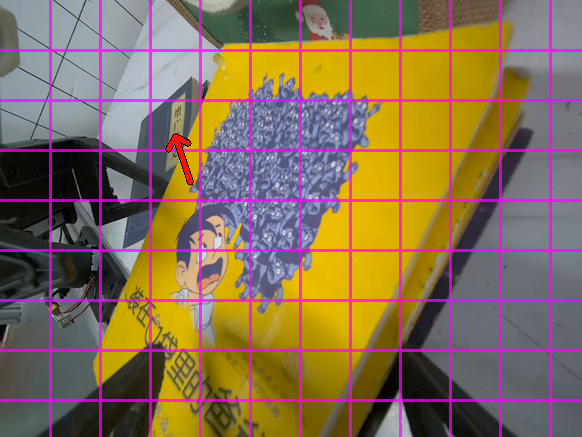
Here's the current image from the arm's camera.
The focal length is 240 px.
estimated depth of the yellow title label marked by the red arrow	297 mm.
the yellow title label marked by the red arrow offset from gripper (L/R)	Left by 130 mm.
